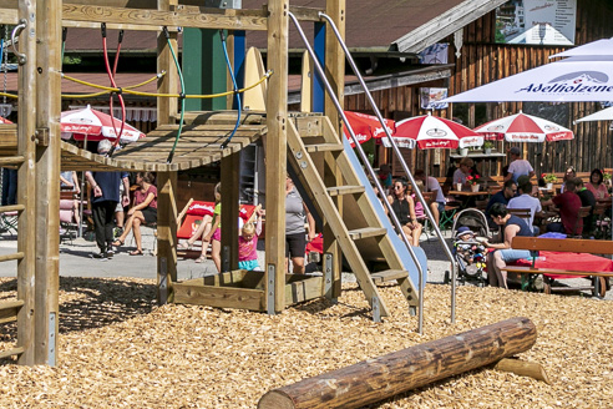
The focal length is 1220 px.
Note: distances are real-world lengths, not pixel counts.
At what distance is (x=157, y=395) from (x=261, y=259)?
654 centimetres

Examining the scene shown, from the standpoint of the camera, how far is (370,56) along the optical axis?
21.5m

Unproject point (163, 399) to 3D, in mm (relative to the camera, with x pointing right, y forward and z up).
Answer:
(-858, 7432, -1171)

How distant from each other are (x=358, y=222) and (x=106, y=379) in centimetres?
331

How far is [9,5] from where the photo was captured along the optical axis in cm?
787

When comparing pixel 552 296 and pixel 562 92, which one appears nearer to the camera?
pixel 552 296

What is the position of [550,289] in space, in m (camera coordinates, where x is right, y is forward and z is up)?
(2.55, 12.75, -0.89)

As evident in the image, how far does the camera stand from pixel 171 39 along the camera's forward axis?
9924mm

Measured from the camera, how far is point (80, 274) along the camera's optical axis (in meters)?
13.3

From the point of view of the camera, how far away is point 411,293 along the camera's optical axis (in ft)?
33.7

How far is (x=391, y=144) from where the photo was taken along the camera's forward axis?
10.1 metres

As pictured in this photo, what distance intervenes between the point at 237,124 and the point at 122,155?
1.09m

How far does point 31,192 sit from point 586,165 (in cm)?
1991

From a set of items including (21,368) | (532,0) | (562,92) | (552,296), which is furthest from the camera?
(532,0)

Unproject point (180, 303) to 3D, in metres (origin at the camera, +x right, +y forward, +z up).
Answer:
(-1.07, 10.44, -0.84)

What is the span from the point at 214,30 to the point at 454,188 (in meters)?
11.2

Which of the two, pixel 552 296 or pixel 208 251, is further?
pixel 208 251

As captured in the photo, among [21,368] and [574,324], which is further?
[574,324]

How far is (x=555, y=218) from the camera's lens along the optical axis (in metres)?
16.1

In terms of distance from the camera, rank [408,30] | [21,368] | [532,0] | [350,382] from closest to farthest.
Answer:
[350,382]
[21,368]
[408,30]
[532,0]

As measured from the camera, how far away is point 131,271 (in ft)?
46.6

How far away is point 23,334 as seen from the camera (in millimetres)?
8104

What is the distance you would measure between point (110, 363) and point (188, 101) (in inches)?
143
